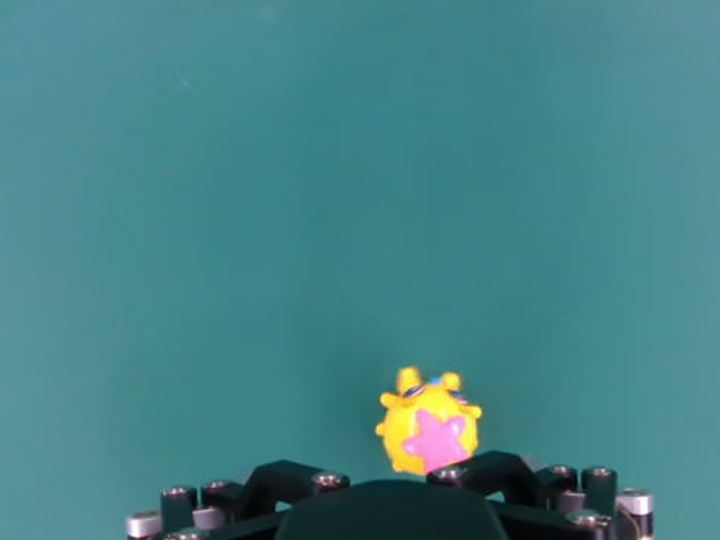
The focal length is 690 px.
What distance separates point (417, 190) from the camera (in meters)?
0.408

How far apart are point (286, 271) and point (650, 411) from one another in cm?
22.4

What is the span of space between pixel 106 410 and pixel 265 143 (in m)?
0.178

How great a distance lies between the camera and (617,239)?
40.1cm

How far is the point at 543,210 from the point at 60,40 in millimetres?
303

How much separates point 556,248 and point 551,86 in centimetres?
9.6

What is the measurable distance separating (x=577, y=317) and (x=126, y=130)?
286 millimetres

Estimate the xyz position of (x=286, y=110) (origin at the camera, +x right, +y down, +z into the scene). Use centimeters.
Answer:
(-4.3, -9.5, 41.6)

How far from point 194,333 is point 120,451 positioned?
7.8 centimetres

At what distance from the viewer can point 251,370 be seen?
40.3 centimetres

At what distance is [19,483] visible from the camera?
1.325 feet

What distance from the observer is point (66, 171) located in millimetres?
418

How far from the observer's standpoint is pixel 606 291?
1.306 ft

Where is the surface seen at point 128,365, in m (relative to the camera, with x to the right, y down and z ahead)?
(-0.133, 0.055, 0.407)

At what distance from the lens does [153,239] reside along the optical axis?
41.3cm

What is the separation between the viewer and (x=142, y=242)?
16.24 inches

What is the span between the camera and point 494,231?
40.4 centimetres

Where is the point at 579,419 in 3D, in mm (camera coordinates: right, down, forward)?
(126, 86, 392)
